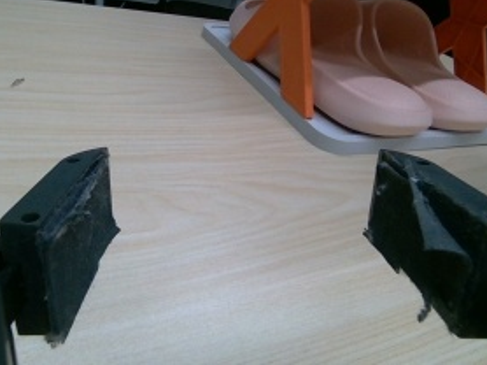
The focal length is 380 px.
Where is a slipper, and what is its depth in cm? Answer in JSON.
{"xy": [400, 44], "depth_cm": 37.0}
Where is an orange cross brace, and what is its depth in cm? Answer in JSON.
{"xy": [479, 9], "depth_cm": 38.6}
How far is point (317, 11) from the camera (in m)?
0.36
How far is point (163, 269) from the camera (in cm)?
16.5
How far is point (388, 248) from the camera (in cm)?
9.6
